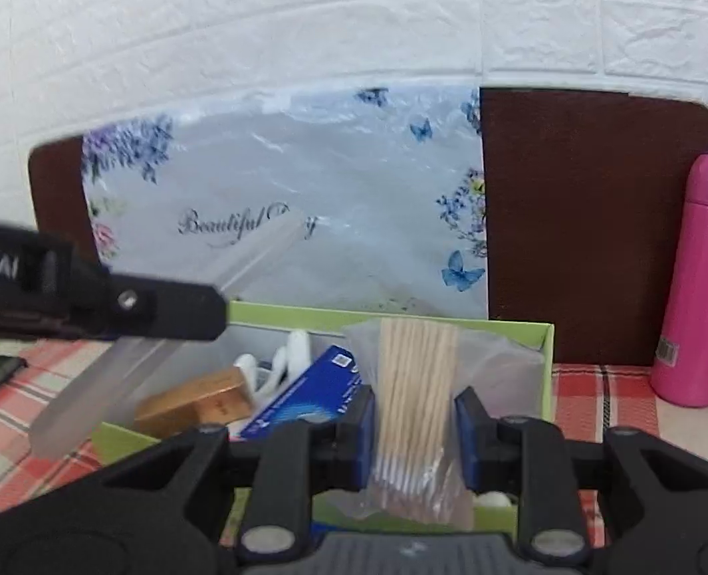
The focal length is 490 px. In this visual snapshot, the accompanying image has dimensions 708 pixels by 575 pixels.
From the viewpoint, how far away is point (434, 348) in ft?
0.48

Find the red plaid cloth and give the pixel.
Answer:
(677,433)

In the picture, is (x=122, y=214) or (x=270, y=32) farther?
(x=122, y=214)

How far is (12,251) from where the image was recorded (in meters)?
0.08

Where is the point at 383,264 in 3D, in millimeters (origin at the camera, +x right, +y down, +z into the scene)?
(27, -21, 455)

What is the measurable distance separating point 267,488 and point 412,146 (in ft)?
1.22

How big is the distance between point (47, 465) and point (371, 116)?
41.7 cm

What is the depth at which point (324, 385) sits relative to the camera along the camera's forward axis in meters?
0.32

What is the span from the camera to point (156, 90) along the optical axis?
504 millimetres

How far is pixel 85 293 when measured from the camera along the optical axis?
9.2 centimetres

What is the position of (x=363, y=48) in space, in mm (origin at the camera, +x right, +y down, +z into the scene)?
(4, -215, 412)

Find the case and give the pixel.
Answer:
[99,393]

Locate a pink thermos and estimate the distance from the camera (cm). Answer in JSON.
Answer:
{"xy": [707, 280], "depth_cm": 29.6}

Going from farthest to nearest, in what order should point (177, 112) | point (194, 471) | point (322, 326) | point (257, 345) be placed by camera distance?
point (177, 112), point (257, 345), point (322, 326), point (194, 471)

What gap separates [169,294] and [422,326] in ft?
0.25

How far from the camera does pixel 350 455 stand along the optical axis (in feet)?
0.30

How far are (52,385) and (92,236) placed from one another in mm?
213

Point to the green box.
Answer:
(548, 375)

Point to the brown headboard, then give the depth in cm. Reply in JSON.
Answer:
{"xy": [597, 220], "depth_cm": 37.3}

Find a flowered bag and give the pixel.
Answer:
(305, 220)

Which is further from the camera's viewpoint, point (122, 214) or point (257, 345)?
point (122, 214)

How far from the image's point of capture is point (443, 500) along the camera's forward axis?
0.395 ft

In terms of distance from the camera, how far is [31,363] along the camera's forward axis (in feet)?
1.71
